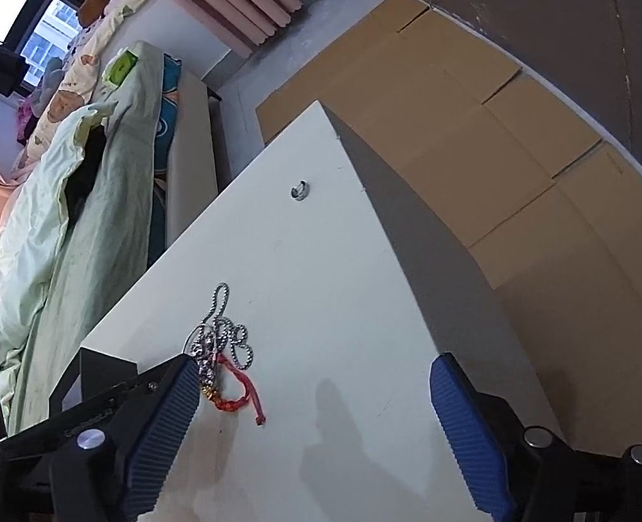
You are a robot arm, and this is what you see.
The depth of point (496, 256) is 61.4 cm.
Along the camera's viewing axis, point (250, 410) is 22.5 cm out.
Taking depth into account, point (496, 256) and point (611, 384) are 28.7 cm apart.
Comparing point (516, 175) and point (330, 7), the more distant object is point (330, 7).
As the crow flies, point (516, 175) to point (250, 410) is 62.2 cm.
